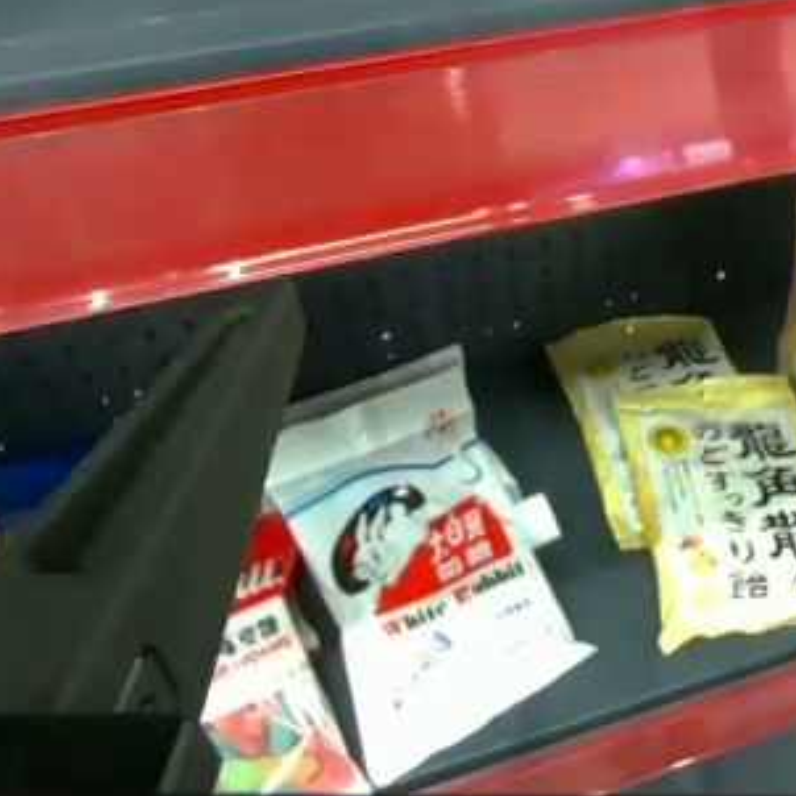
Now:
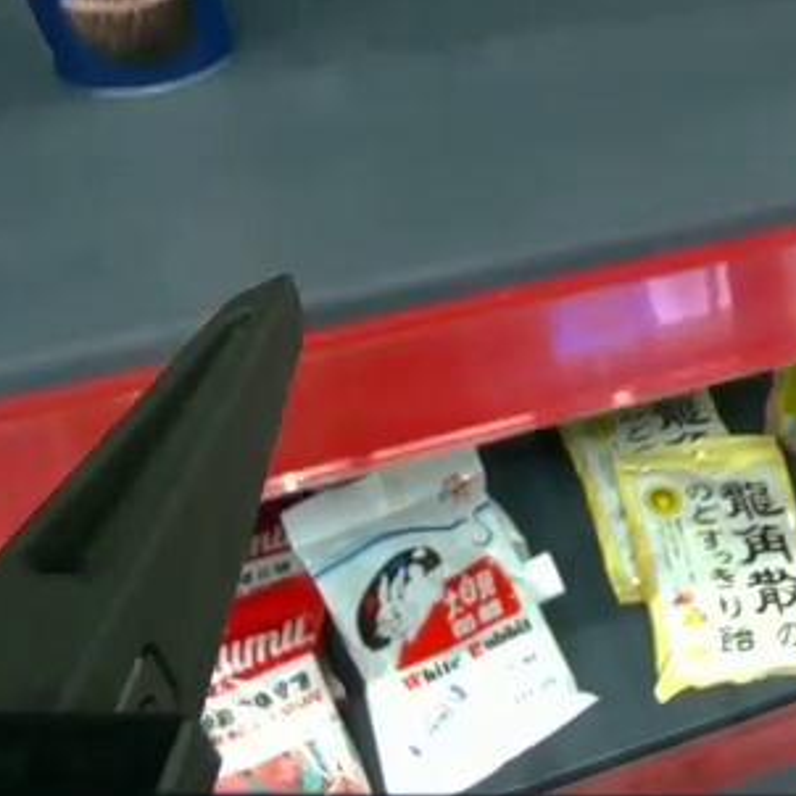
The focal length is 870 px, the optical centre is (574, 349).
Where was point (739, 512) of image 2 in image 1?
[750, 453]
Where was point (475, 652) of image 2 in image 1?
[462, 597]
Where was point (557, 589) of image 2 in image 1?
[552, 533]
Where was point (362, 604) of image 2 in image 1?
[338, 546]
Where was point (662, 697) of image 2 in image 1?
[667, 647]
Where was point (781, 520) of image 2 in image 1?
[795, 462]
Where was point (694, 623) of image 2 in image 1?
[702, 568]
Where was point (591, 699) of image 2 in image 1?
[589, 650]
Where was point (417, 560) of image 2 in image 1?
[399, 498]
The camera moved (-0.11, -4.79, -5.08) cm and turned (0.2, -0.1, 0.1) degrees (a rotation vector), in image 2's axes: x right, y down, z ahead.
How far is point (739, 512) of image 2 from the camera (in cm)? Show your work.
Match in image 1: (750, 453)
Lens distortion: small
Corrected for the turn = (750, 453) rotated by (-0.2, 0.1, -0.1) degrees = (752, 456)
Parallax in y = 456 − 512 = -56 px
Pixels from centre = 456 − 349 = 107 px
Depth = (focal length × move down − pixels from centre × move ahead) / parallax = (870 × (-4.79) − 107 × (-5.08)) / (-56) = (-4167.3 − (-543.56)) / (-56) = -3623.74 / (-56) = 64.7 cm
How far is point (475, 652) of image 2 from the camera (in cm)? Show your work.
Match in image 1: (462, 597)
Lens distortion: small
Corrected for the turn = (462, 597) rotated by (-0.2, 0.1, -0.1) degrees = (464, 600)
Parallax in y = 600 − 652 = -52 px
Pixels from centre = 600 − 349 = 251 px
Depth = (focal length × move down − pixels from centre × move ahead) / parallax = (870 × (-4.79) − 251 × (-5.08)) / (-52) = (-4167.3 − (-1275.08)) / (-52) = -2892.22 / (-52) = 55.6 cm
